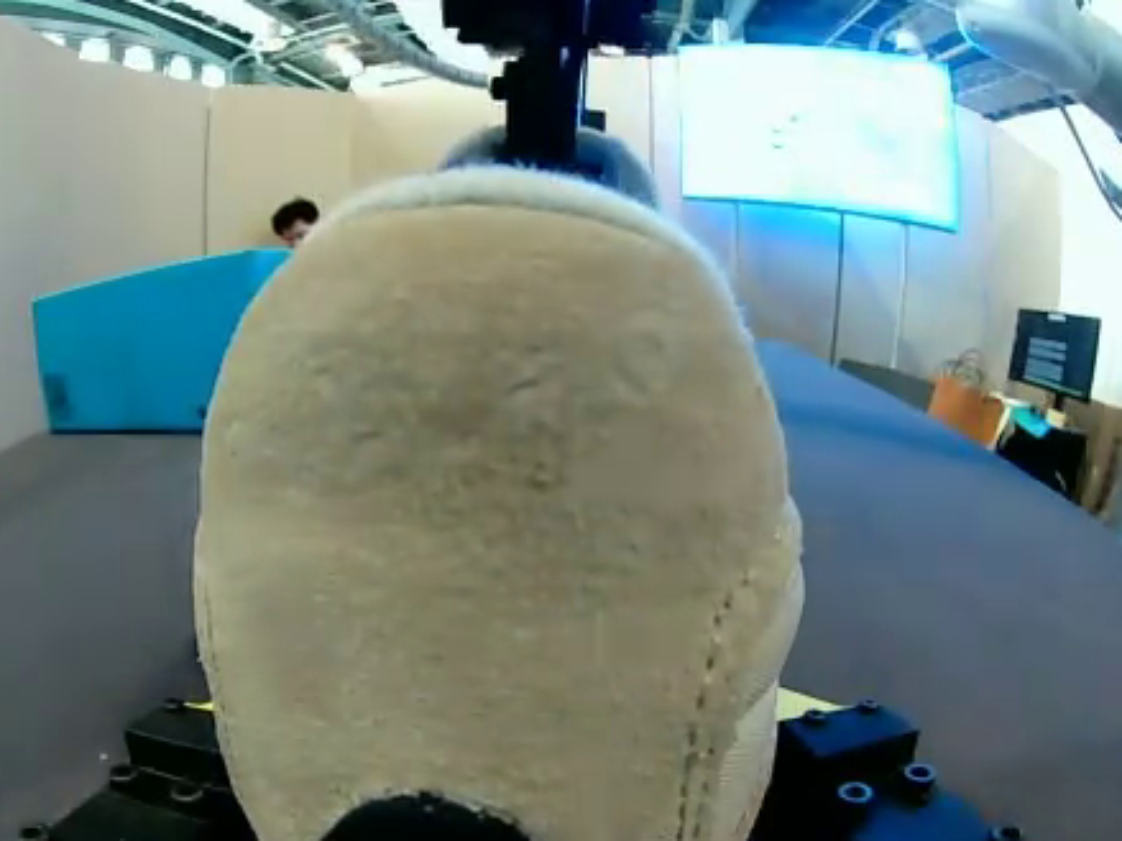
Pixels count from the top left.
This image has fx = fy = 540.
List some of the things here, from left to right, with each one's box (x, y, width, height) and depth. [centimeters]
blue partition panel: [33, 248, 256, 184]; 36.1 cm
white projection screen: [680, 43, 278, 187]; 138.4 cm
brown paper bag: [928, 376, 76, 71]; 128.9 cm

